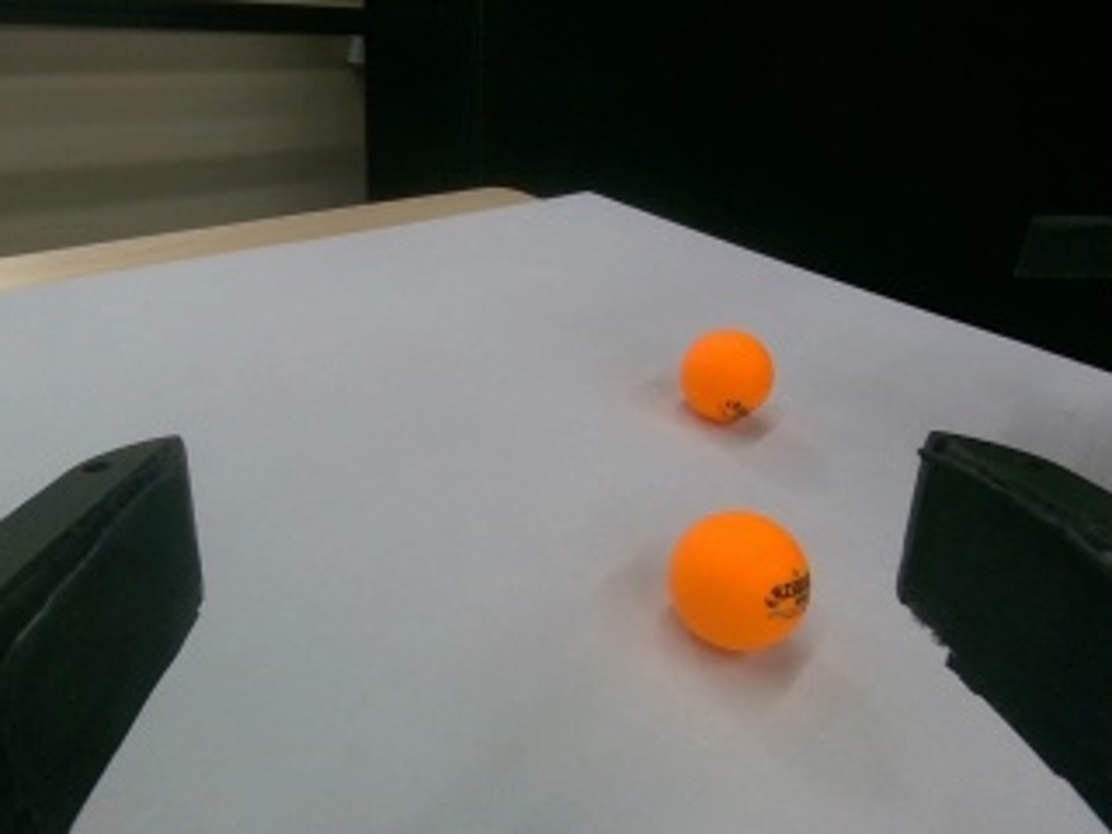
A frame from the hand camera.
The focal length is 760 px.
Could you tell me whether the ball at (741, 568) would fit into a gap 0.6 in wide?
(1) Yes (2) No
-> 2
What's the range from the camera to the ball at (741, 568)?
(1) 8.0 in (2) 4.6 in
-> 1
